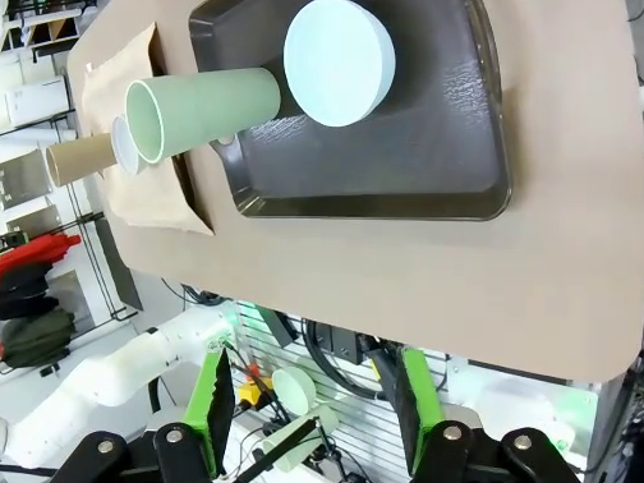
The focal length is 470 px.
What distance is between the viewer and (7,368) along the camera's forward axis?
3.304m

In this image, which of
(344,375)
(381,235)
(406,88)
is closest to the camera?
(406,88)

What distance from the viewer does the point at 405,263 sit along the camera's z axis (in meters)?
0.530

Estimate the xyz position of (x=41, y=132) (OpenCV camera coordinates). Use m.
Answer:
(-2.417, -0.965, 3.461)

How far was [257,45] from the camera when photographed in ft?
1.844

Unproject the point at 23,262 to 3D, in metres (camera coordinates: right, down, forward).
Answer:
(-2.449, 0.168, 3.292)

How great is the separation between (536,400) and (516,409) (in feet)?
0.129

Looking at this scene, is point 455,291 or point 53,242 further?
point 53,242

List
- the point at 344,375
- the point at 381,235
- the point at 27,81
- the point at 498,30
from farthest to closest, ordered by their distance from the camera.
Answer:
the point at 27,81 > the point at 344,375 > the point at 381,235 > the point at 498,30

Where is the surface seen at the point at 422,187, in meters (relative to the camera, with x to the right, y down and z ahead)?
(0.103, -0.056, 0.469)

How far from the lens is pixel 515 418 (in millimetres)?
650

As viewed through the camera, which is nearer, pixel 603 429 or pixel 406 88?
pixel 406 88

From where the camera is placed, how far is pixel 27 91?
10.885 feet

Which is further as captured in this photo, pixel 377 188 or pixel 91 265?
pixel 91 265

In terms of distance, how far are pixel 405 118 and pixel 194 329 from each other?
33.13 inches

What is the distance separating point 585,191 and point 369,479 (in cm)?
85.1

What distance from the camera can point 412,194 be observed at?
481mm

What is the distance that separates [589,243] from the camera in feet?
1.150

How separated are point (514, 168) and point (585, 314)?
148 mm

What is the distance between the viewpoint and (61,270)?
11.749 ft

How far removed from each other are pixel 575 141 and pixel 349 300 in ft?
1.262

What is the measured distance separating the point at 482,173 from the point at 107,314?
4095 millimetres

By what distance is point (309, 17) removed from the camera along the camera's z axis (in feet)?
1.412
